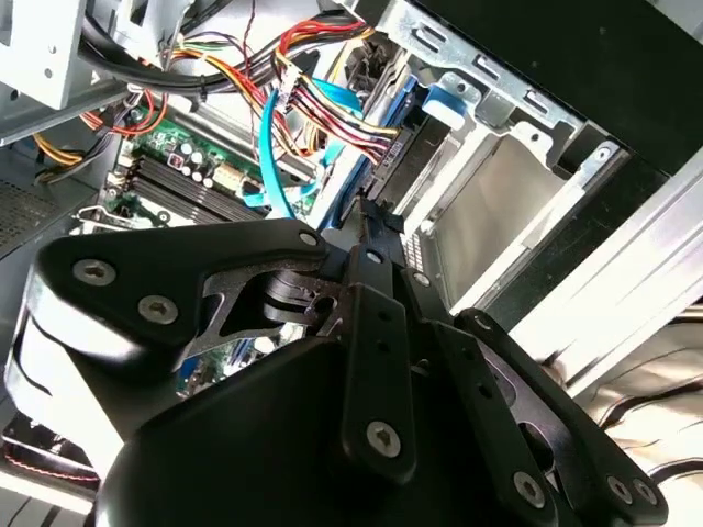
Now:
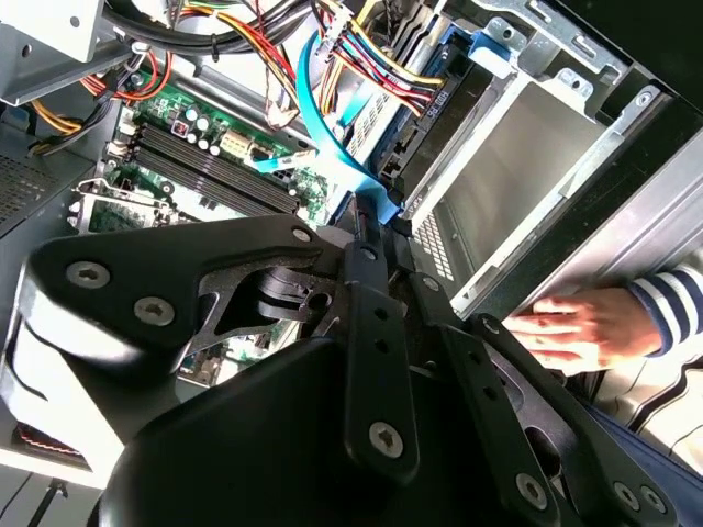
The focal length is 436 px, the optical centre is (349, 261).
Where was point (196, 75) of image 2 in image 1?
[192, 110]
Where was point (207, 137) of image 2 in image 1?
[201, 170]
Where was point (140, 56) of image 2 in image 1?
[137, 94]
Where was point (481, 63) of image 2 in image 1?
[435, 115]
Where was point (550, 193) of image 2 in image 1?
[512, 245]
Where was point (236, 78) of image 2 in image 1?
[231, 114]
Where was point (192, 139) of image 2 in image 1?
[187, 172]
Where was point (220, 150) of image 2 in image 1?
[213, 183]
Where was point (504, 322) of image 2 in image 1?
hidden
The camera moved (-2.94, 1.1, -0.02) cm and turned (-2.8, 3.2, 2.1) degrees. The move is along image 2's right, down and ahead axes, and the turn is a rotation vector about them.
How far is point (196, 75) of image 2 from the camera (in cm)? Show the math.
Match in image 1: (192, 110)
Lens distortion: small
With the camera's turn undone = (192, 110) rotated by (2.8, -3.2, -2.1) degrees = (155, 89)
Disparity in x = 155 - 196 = -41 px
Pixels from centre = 155 - 349 = -194 px
Depth = (focal length * move right - pixels from centre * move ahead) / disparity = (436 * (-2.94) - (-194) * (-0.02)) / (-41) = (-1281.84 - 3.88) / (-41) = -1285.72 / (-41) = 31.4 cm
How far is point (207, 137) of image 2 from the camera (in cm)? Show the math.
Match in image 1: (201, 170)
Lens distortion: small
With the camera's turn undone = (201, 170) rotated by (2.8, -3.2, -2.1) degrees = (168, 151)
Disparity in x = 168 - 207 = -39 px
Pixels from centre = 168 - 349 = -181 px
Depth = (focal length * move right - pixels from centre * move ahead) / disparity = (436 * (-2.94) - (-181) * (-0.02)) / (-39) = (-1281.84 - 3.62) / (-39) = -1285.46 / (-39) = 33.0 cm
